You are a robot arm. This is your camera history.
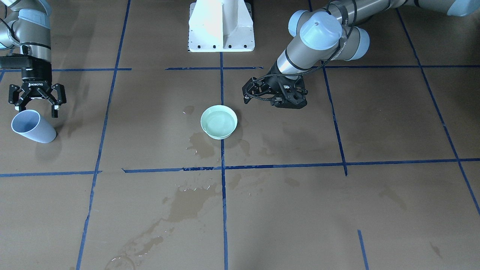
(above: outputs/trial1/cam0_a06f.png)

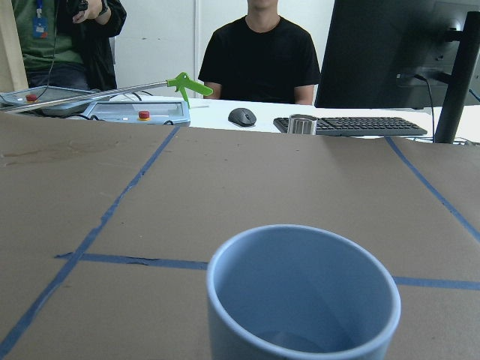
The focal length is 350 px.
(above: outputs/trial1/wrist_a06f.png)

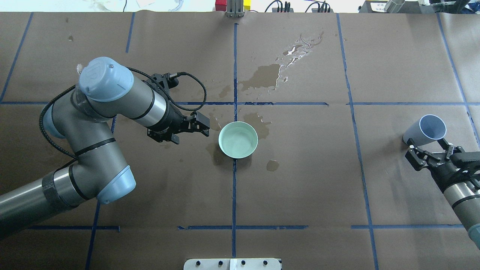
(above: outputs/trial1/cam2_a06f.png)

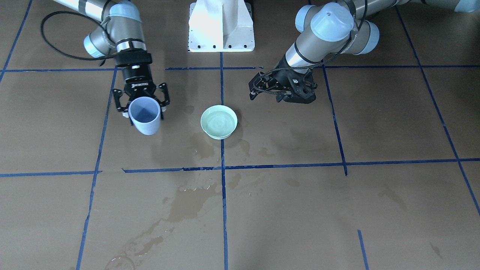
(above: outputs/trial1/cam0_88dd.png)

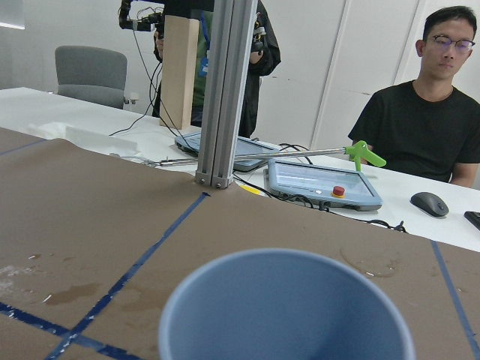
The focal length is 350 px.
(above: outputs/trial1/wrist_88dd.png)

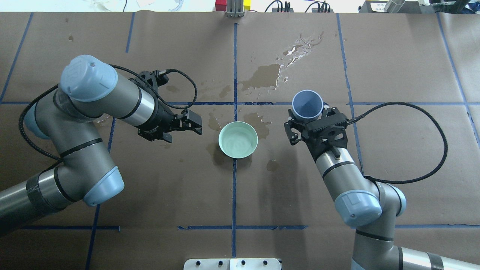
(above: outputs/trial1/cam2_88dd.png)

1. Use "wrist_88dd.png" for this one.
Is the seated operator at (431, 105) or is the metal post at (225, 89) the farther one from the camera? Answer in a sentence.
Of the seated operator at (431, 105) and the metal post at (225, 89), the camera is farther from the seated operator.
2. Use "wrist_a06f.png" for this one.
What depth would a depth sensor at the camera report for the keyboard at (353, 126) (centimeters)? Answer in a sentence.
The photo places the keyboard at (353, 126) at a depth of 102.8 centimetres.
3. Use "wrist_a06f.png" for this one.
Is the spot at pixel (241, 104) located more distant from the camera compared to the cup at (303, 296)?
yes
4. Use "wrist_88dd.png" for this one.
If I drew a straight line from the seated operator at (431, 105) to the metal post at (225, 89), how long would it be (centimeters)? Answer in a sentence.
From the seated operator at (431, 105) to the metal post at (225, 89) it is 112.3 centimetres.
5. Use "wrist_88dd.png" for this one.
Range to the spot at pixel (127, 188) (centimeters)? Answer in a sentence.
The spot at pixel (127, 188) sits 60.7 centimetres from the camera.
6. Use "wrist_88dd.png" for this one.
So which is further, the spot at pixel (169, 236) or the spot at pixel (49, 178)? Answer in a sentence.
Checking the spot at pixel (169, 236) against the spot at pixel (49, 178), the farther from the camera turns out to be the spot at pixel (49, 178).
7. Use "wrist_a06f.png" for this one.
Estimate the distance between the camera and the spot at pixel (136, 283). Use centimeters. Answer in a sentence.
The photo places the spot at pixel (136, 283) at a depth of 28.3 centimetres.
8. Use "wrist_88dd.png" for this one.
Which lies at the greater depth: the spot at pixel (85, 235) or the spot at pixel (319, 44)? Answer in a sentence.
Of the pair the spot at pixel (85, 235) and the spot at pixel (319, 44), the one farther out is the spot at pixel (319, 44).
